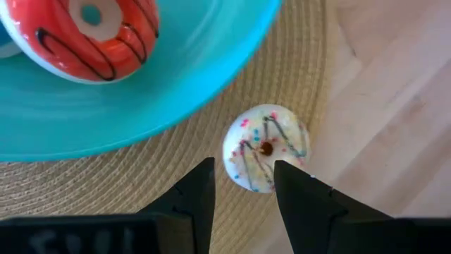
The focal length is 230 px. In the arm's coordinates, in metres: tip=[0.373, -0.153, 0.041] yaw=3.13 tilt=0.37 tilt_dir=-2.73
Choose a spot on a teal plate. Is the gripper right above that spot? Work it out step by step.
Teal plate: at (184, 78)
Spot straight below the gripper: (212, 139)
Error right in the picture ≈ -0.023 m
Error up in the picture ≈ 0.044 m
Picture right, in the arm's axes = (cos(yaw), sin(yaw)) = (cos(3.13), sin(3.13)) = (-1.000, 0.012)
Picture up, in the arm's axes = (-sin(yaw), cos(yaw)) = (-0.012, -1.000)
Move = error right × picture right + error up × picture up = -0.023 × (-1.000, 0.012) + 0.044 × (-0.012, -1.000) = (0.022, -0.044) m
Goal = tip + move = (0.373, -0.153) + (0.022, -0.044) = (0.395, -0.197) m
Length of the move = √(0.022² + (-0.044)²) = 0.049 m
Lined up (within 0.02 m)? 0.049 ≥ 0.02, so no
